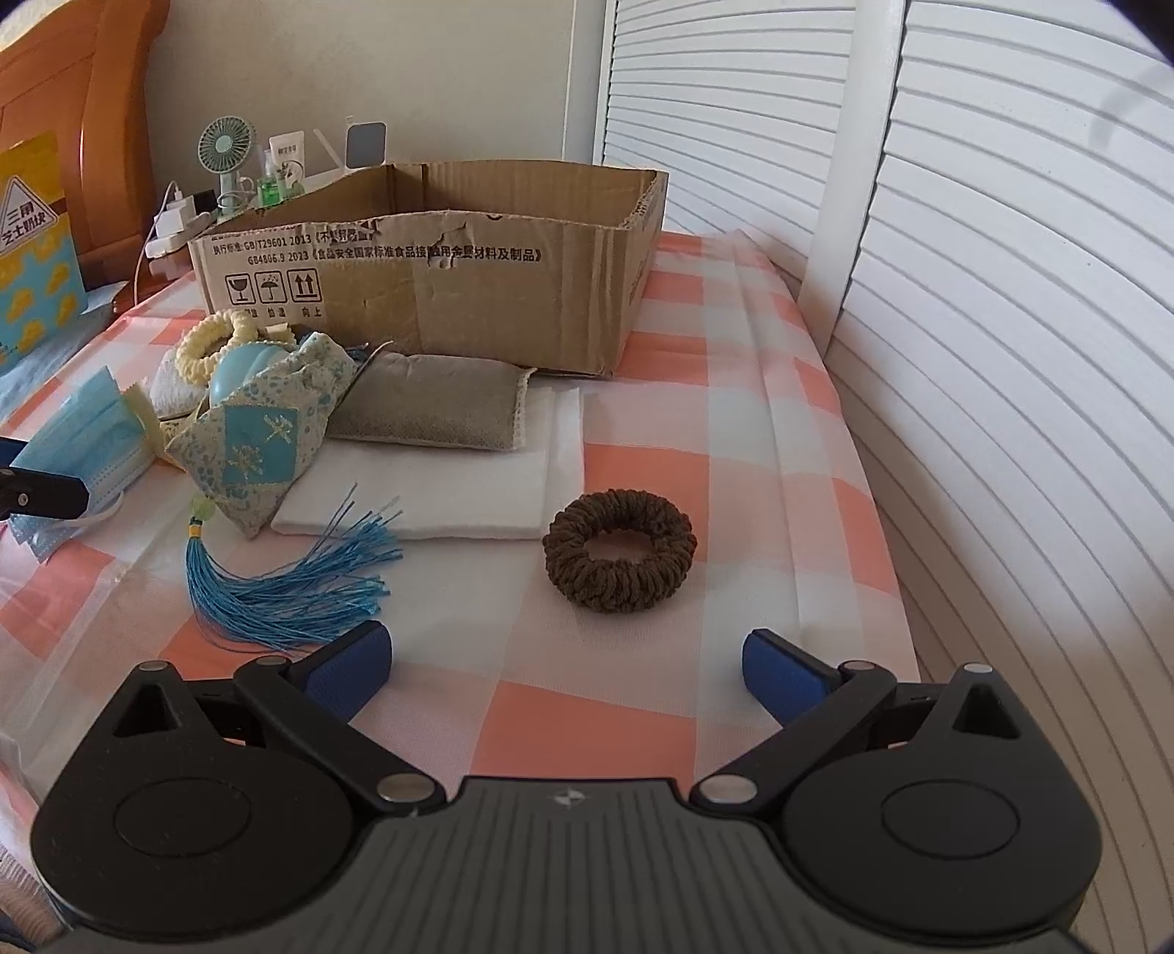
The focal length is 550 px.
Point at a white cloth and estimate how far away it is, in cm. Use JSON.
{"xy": [475, 494], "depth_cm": 19.6}
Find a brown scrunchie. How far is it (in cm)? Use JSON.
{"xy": [596, 584], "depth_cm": 15.7}
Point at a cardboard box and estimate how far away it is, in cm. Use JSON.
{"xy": [507, 260], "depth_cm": 22.4}
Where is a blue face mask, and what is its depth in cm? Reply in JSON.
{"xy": [100, 415], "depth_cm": 16.4}
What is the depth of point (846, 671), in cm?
8.7
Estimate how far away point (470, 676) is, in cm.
14.7
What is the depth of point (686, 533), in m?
0.171
